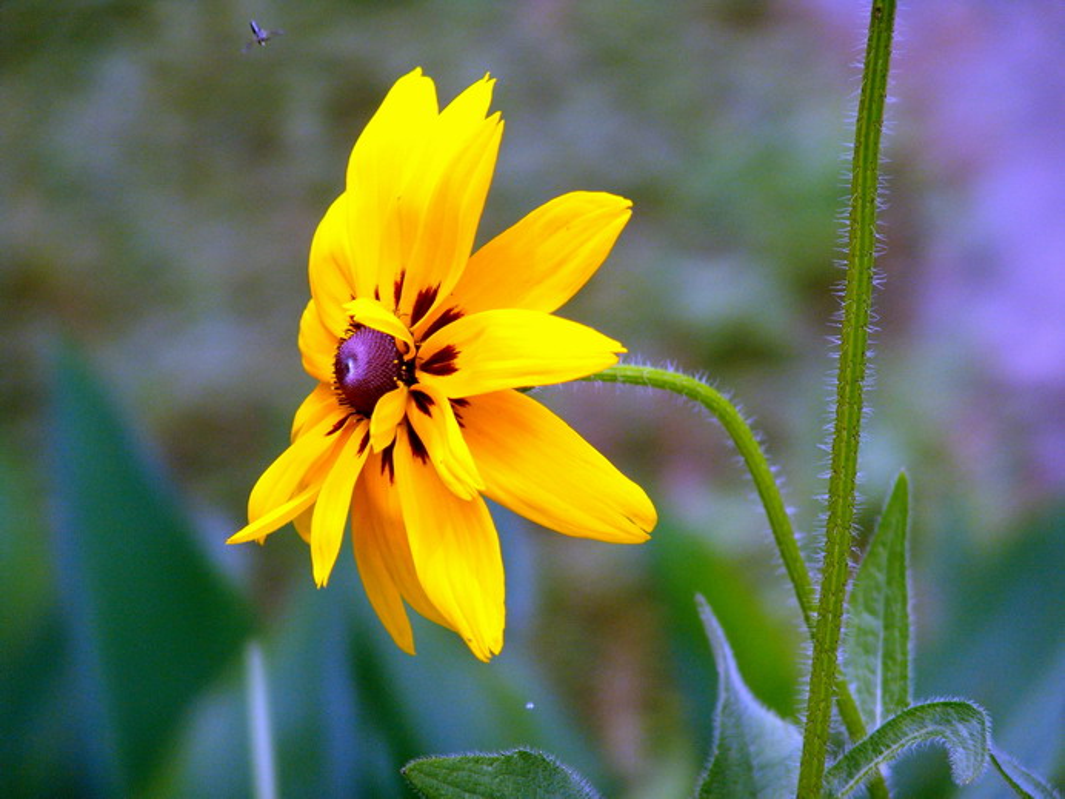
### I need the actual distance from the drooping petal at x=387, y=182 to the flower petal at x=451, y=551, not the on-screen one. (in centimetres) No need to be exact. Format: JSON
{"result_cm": 6}

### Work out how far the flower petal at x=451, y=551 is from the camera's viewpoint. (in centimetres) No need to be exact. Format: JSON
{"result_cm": 26}

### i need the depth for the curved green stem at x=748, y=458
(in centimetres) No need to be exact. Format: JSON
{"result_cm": 27}

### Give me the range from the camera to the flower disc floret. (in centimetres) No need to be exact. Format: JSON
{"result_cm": 27}

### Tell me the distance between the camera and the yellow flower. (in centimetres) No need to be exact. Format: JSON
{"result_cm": 27}

